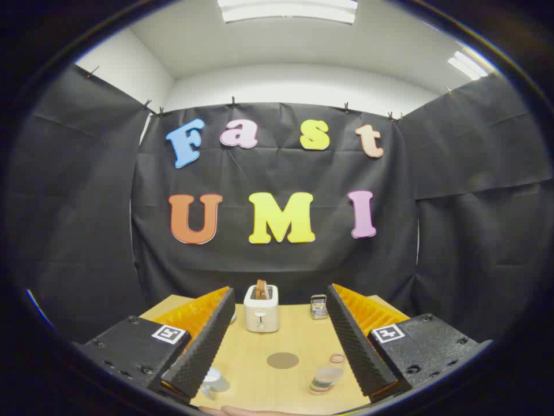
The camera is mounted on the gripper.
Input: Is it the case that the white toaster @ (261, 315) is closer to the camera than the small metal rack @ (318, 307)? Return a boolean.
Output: True
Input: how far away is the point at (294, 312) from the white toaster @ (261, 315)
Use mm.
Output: Approximately 216 mm.
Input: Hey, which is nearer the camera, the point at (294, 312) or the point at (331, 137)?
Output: The point at (294, 312) is closer.
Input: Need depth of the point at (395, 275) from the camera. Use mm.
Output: That's 927 mm.
